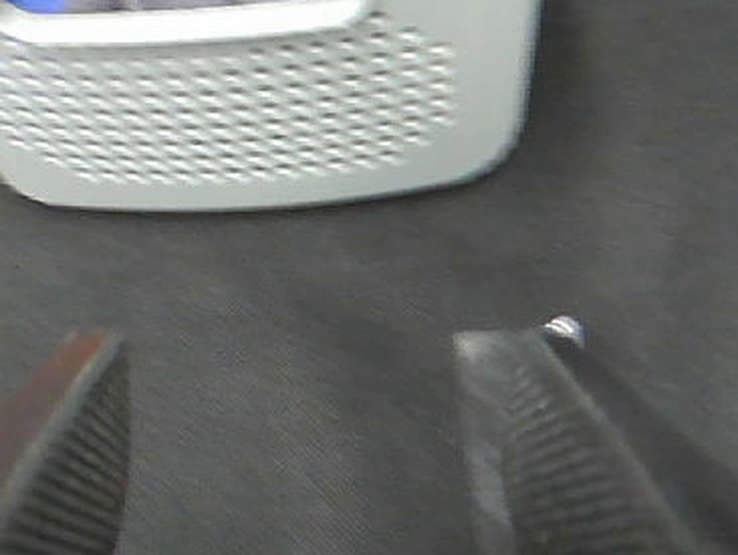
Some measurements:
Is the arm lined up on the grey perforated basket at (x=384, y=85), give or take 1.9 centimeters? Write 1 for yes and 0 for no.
0
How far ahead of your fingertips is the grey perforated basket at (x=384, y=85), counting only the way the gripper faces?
about 230 millimeters
